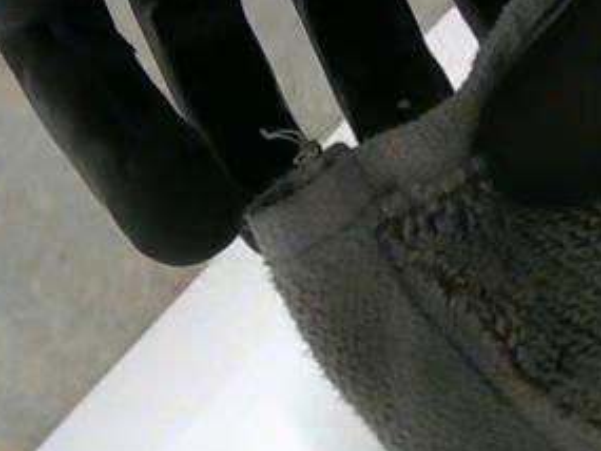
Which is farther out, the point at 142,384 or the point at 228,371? The point at 142,384.
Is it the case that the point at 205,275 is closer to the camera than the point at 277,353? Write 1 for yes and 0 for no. 0
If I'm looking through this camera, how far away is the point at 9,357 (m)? Approx. 0.511 m.
